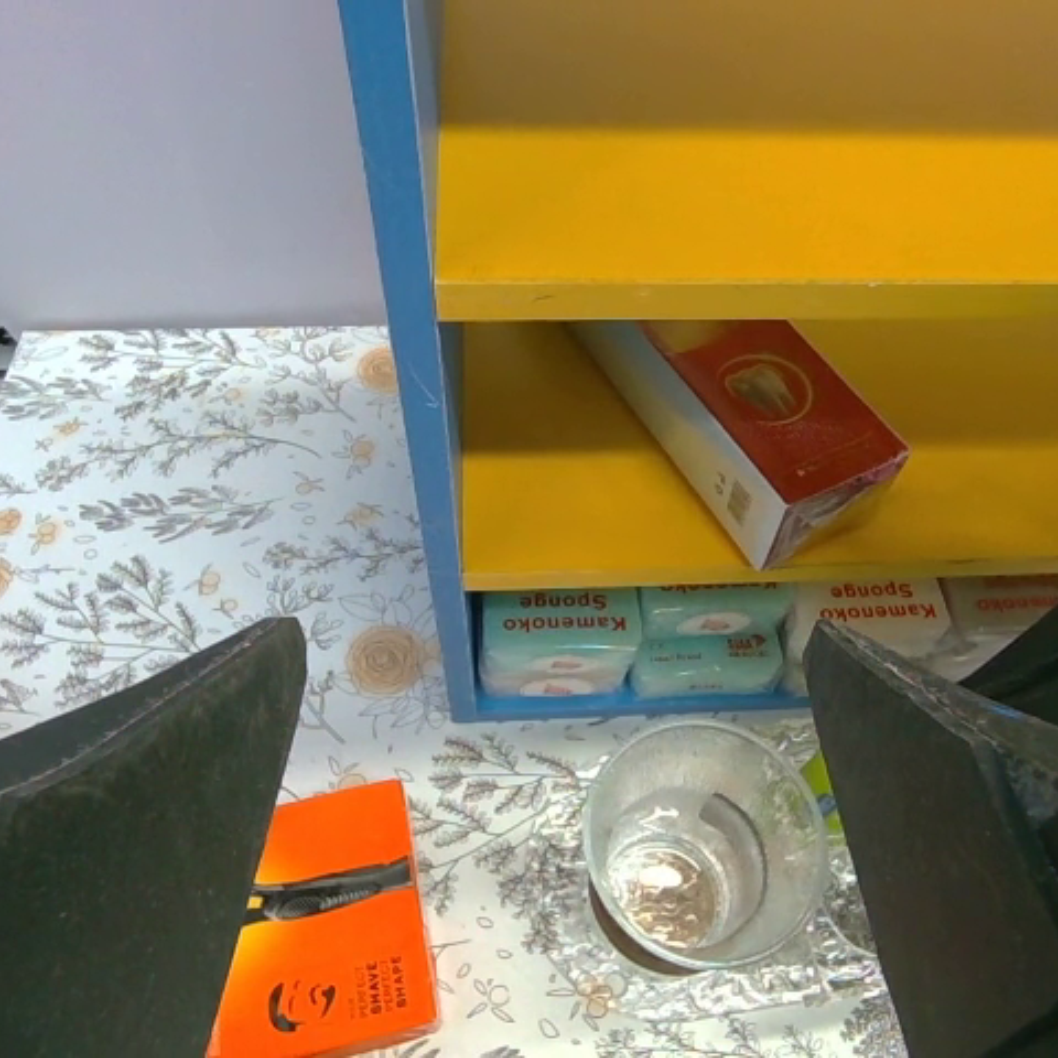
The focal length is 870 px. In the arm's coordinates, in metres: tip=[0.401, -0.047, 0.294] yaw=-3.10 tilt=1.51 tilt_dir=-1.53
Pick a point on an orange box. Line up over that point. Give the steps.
Orange box: pixel (329, 975)
Where the gripper would land: (519, 951)
Offset right in the image ~ -0.076 m
Offset up in the image ~ -0.015 m
Image right, in the arm's axes = (cos(yaw), sin(yaw)) = (cos(-3.10), sin(-3.10)) = (-0.999, -0.042)
Image up, in the arm's axes = (-sin(yaw), cos(yaw)) = (0.042, -0.999)
Move = offset right * image right + offset up * image up = -0.076 * (-0.999, -0.042) + (-0.015) * (0.042, -0.999) = (0.075, 0.018) m
New position = tip + move = (0.401, -0.047) + (0.075, 0.018) = (0.476, -0.029) m
Distance to move = sqrt(0.075**2 + 0.018**2) = 0.077 m
Already lined up (within 0.02 m)? 0.077 >= 0.02, so no
